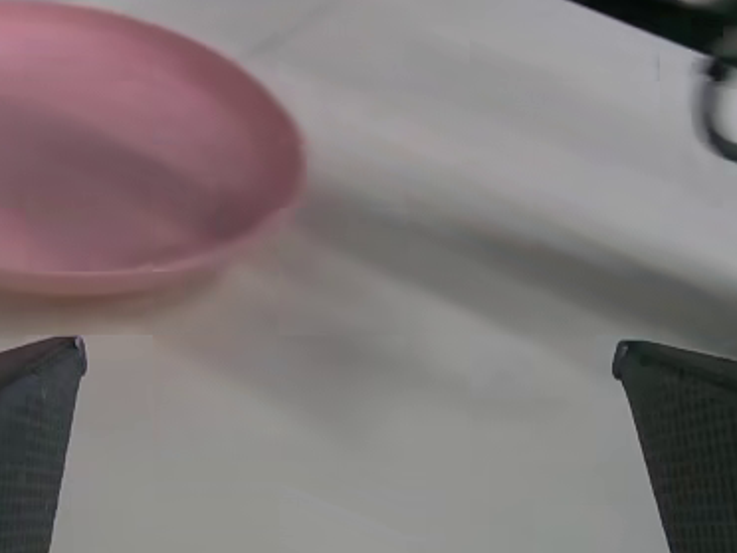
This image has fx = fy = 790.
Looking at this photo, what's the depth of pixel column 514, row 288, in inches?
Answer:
About 13.6 in
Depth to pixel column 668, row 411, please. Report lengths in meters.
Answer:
About 0.095 m
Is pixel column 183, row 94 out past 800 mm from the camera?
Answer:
No
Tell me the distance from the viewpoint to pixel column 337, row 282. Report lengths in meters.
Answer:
About 0.316 m
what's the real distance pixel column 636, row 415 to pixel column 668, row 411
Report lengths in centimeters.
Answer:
About 0.8 cm
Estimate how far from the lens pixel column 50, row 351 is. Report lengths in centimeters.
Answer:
About 8.9 cm
